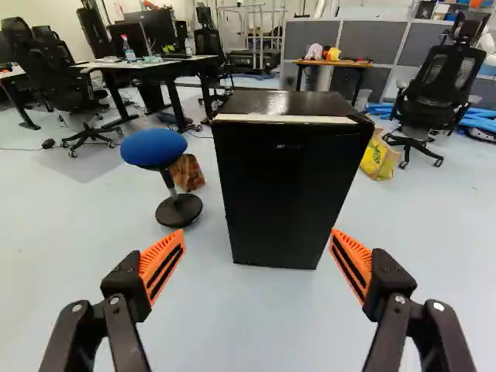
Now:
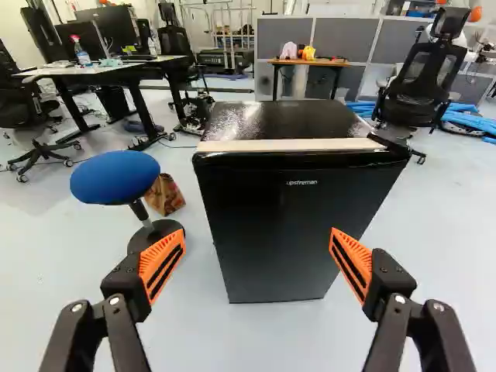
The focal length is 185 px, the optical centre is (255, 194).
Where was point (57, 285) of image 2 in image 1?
[98, 236]
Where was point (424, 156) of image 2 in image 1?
[441, 158]
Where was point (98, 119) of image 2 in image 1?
[137, 110]
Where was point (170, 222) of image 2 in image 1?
[191, 195]
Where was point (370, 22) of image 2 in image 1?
[398, 25]
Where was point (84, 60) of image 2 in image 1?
[130, 57]
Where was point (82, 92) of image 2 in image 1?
[125, 86]
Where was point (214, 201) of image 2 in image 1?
[225, 159]
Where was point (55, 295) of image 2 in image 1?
[95, 243]
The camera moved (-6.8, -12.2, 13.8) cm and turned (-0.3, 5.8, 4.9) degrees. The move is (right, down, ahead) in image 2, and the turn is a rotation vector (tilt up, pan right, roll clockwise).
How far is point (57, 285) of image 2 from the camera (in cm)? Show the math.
Same point in image 1: (98, 236)
Lens distortion: too large to triangulate
Estimated depth ~ 91.6 cm
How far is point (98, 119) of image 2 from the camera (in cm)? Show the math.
Same point in image 1: (137, 110)
Lens distortion: small
With the camera's turn undone = (137, 110) rotated by (0.3, -5.8, -4.9) degrees = (101, 114)
Parallax in y = 114 - 119 = -5 px, too small to triangulate
Estimated depth ~ 276.0 cm
